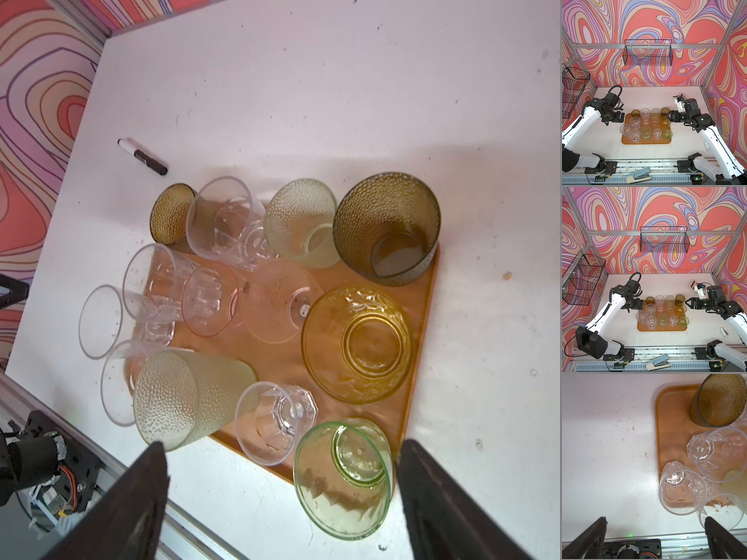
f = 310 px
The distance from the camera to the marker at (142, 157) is 0.522 m.
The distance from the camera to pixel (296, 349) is 0.348 m.
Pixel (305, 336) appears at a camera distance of 0.248 m.
